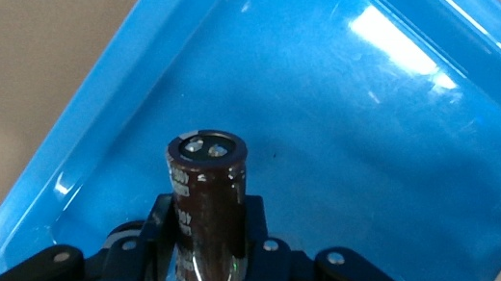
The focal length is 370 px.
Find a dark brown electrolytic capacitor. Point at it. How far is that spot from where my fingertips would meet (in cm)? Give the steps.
Where the fingertips would meet: pixel (208, 229), depth ≈ 16.4 cm
Dark brown electrolytic capacitor: pixel (206, 159), depth ≈ 13.2 cm
Ahead = object depth - fingertip depth = 13.2 - 16.4 = -3.2 cm
Right of the fingertips ≈ 0.1 cm
Down from the fingertips ≈ -3.7 cm
Distance = sqrt(ahead^2 + right^2 + down^2) = sqrt((-3.2)^2 + 0.1^2 + (-3.7)^2) = 4.9 cm
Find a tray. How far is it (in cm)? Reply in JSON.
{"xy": [304, 26], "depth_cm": 17.0}
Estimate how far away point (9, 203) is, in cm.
17.6
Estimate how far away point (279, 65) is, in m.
0.176
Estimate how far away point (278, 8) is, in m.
0.169
